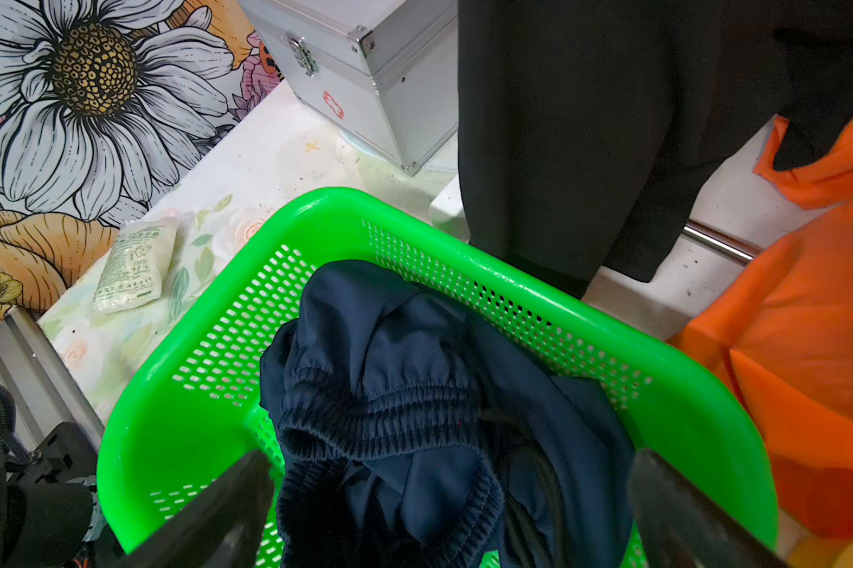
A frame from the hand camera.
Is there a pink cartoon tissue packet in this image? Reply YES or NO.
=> NO.
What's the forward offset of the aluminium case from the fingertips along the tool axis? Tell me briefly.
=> Still 28.8 centimetres.
